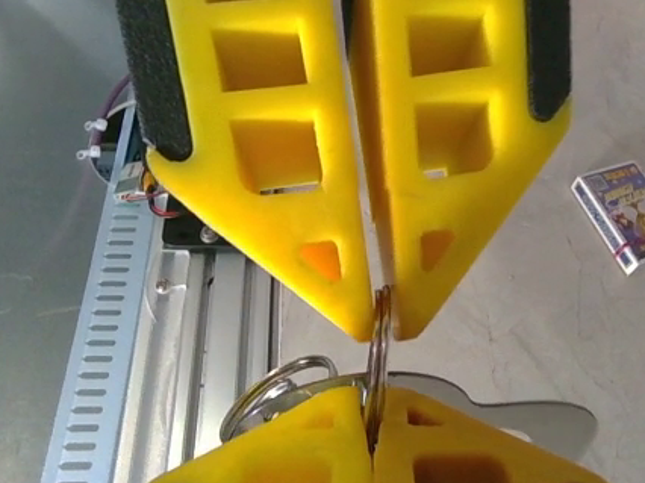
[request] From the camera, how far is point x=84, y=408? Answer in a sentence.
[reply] It's about 392 mm away.
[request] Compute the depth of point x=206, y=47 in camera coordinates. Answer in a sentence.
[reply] Its depth is about 71 mm.
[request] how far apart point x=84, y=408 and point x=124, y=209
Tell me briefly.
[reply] 148 mm
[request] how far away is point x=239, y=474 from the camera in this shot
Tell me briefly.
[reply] Estimated at 71 mm.
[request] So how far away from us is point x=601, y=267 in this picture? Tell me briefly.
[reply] Around 456 mm.
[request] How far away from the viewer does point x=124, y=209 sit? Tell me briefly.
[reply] Roughly 463 mm.
